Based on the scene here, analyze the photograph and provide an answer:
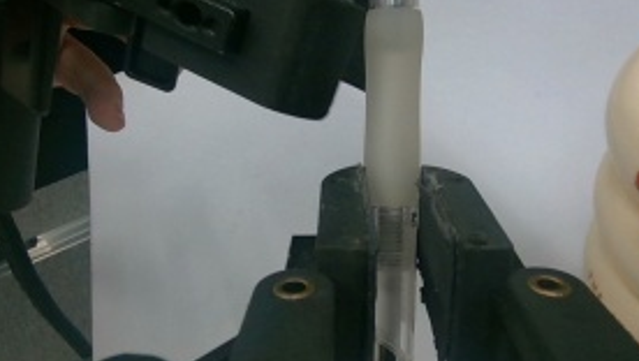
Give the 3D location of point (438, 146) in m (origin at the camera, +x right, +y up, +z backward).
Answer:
(0.065, 0.018, -0.271)

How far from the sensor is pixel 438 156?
0.27 m

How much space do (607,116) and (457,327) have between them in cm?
9.3

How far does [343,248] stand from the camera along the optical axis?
73 mm

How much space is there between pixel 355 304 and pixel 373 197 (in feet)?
0.07

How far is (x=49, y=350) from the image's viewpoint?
1025 mm

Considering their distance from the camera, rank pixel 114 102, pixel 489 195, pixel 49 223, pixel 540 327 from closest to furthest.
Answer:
pixel 540 327 < pixel 114 102 < pixel 489 195 < pixel 49 223

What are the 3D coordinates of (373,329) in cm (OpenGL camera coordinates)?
(0.8, -2.3, -7.7)

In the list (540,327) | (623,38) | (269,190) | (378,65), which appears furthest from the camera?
(623,38)

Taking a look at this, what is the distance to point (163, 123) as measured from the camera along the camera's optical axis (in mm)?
359

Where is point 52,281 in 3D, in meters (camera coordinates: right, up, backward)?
(-0.611, -0.231, -1.182)

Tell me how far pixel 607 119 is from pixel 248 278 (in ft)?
0.54

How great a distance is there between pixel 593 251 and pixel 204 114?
0.26 metres

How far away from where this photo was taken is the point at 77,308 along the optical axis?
1.10 m

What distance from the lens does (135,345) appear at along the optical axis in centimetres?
22.8

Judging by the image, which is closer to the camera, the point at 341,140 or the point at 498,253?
the point at 498,253

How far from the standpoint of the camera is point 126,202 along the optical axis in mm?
305

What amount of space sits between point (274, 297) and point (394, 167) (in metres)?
0.03

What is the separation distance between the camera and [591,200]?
0.22 m

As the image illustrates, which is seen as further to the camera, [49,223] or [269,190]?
[49,223]

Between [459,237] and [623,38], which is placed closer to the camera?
[459,237]

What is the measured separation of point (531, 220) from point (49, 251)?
129.0 centimetres

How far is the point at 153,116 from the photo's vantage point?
36.9 centimetres
